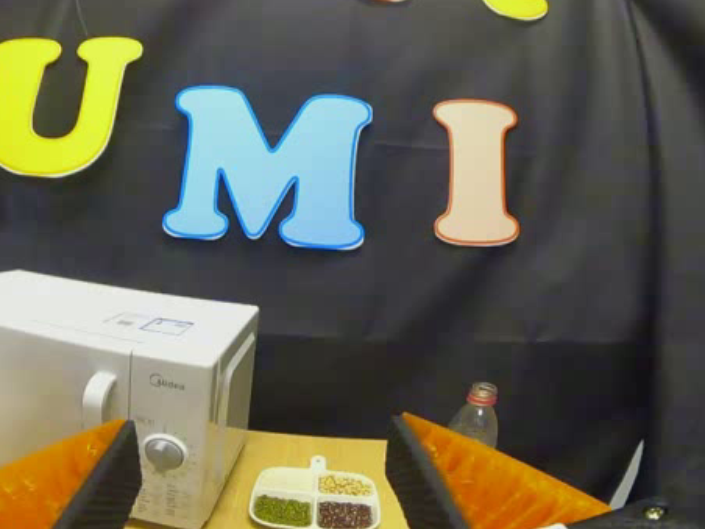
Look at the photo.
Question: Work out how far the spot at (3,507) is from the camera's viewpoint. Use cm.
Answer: ~8.0cm

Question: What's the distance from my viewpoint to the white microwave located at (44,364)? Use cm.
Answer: ~39.3cm

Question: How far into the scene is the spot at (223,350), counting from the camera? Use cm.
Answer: ~44.8cm

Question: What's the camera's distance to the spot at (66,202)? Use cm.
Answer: ~77.8cm

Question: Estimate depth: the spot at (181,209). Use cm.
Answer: ~80.8cm

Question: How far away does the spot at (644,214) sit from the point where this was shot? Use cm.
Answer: ~83.7cm

